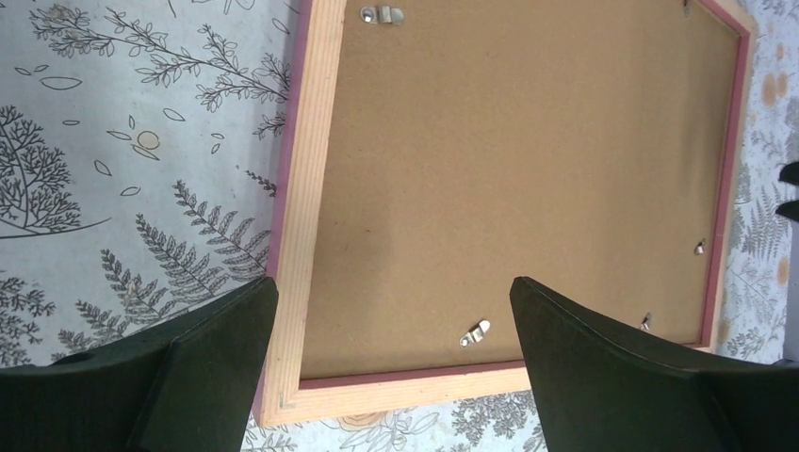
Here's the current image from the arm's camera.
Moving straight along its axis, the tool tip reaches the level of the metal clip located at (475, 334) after 2.8 centimeters.
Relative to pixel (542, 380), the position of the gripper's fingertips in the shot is higher.
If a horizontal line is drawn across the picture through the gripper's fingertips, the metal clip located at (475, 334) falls below it.
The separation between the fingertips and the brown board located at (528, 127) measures 15.9 centimeters.
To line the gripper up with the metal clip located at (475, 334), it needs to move 4.7 centimeters to the right.
